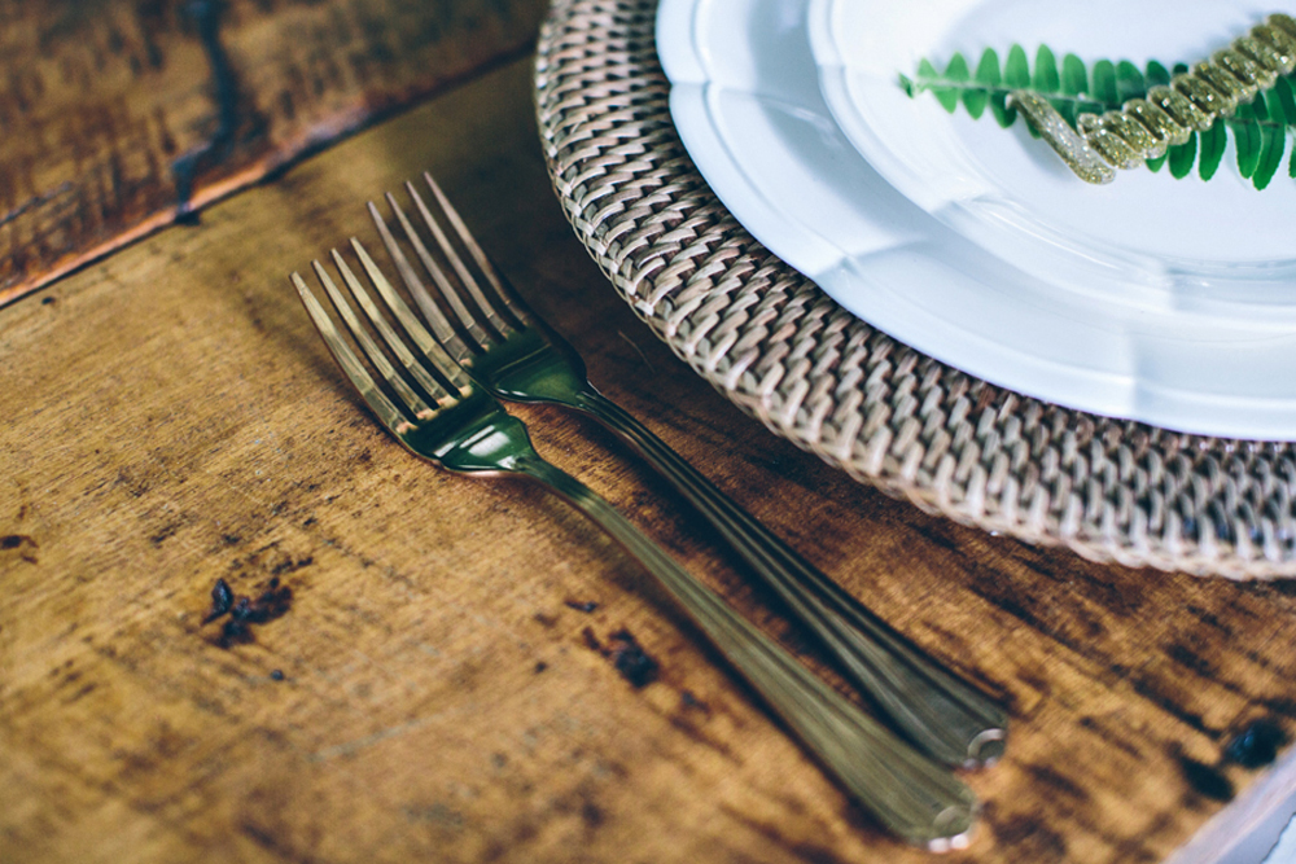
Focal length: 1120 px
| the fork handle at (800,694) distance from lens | 21.6 centimetres |
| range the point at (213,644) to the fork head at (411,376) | 7.6 centimetres |
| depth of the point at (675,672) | 22.7 centimetres |
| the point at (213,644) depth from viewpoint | 23.3 centimetres |
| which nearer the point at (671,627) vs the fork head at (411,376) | The point at (671,627) |
